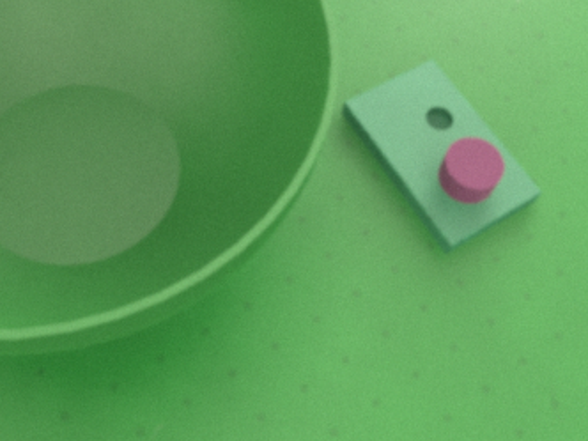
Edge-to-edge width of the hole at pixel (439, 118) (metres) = 0.011
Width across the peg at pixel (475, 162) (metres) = 0.022
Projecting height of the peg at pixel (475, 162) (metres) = 0.012
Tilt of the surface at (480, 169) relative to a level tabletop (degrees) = 0
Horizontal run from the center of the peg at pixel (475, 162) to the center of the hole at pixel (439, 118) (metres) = 0.027
